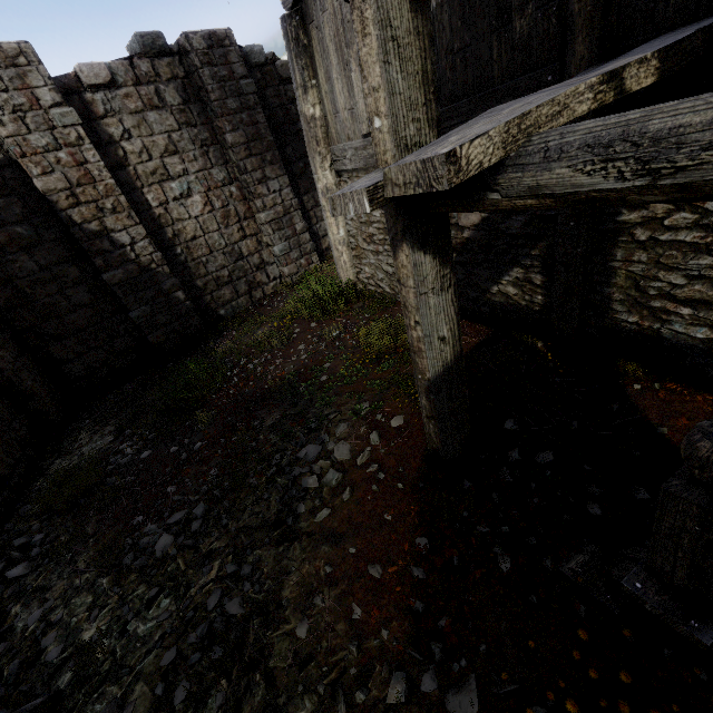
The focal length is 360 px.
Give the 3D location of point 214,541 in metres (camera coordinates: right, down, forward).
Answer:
(-1.45, 1.90, 3.65)

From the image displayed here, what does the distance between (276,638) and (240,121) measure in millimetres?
10724

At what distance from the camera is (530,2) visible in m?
3.15

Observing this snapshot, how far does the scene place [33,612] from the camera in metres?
3.58

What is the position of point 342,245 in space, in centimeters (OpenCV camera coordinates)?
(-30, -239, 769)

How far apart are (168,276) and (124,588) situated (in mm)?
7173

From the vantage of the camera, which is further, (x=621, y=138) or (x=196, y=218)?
(x=196, y=218)

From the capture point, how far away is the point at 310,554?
317cm

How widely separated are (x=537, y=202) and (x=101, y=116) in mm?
9819

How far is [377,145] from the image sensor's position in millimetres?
2184

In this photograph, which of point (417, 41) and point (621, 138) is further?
point (417, 41)

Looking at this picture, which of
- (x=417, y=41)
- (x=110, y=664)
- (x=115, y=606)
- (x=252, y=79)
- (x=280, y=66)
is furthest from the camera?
(x=280, y=66)

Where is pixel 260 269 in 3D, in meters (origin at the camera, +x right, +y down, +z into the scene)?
(-2.92, -2.65, 10.79)

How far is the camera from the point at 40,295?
7.57 metres

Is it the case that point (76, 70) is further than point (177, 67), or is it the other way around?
point (177, 67)

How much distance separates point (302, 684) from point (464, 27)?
19.5 feet

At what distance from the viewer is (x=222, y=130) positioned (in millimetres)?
9094

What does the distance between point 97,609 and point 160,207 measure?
8.41 m

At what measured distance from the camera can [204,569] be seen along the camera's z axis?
3367mm

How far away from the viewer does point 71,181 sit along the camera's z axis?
7238 millimetres

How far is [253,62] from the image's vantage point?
948cm

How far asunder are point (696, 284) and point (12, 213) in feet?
35.1

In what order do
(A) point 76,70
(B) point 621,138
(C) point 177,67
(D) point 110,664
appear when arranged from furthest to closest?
(C) point 177,67
(A) point 76,70
(D) point 110,664
(B) point 621,138
